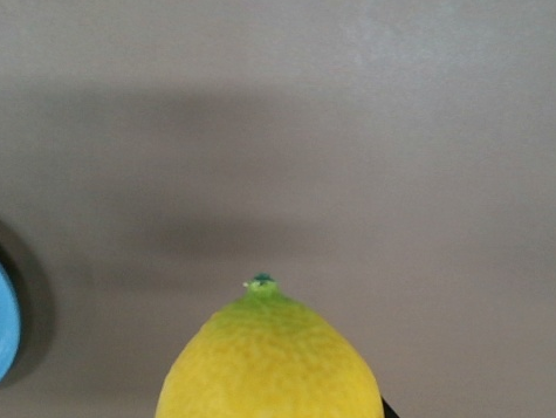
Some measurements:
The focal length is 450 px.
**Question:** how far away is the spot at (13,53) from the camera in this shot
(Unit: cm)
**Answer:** Depth: 35.4cm.

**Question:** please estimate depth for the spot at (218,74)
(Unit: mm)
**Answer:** Depth: 348mm.

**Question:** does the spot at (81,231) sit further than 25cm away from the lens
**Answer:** Yep

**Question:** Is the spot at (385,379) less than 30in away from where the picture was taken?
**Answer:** Yep

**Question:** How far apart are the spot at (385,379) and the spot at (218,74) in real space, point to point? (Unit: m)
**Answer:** Close to 0.304m.

